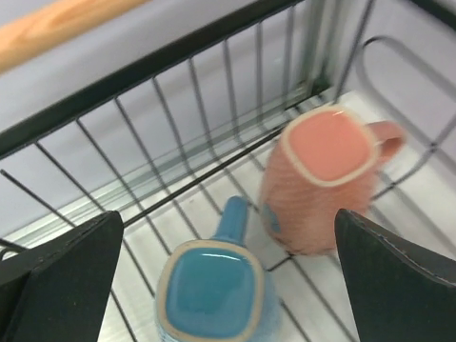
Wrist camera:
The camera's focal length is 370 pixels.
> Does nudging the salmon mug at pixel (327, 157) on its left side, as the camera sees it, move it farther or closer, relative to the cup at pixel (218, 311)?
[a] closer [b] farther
b
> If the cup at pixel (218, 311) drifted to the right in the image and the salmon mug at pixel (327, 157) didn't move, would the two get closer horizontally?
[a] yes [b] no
a
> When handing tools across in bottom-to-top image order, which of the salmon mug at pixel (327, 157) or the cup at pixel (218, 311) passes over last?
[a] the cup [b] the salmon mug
b
